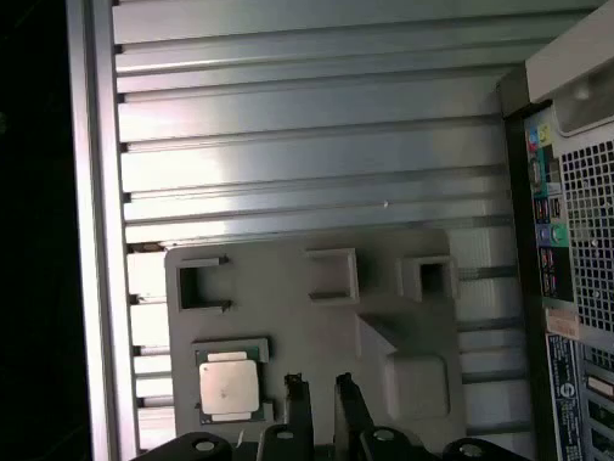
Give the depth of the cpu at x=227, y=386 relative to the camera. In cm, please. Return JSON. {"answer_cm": 34.9}
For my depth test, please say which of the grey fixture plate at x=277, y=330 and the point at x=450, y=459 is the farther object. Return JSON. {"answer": "grey fixture plate at x=277, y=330"}
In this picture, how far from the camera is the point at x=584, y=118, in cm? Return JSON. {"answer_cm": 30.0}
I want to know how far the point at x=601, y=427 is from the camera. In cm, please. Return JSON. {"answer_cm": 34.3}
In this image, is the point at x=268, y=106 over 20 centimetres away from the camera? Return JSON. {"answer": true}
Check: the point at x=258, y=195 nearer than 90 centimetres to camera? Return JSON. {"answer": true}
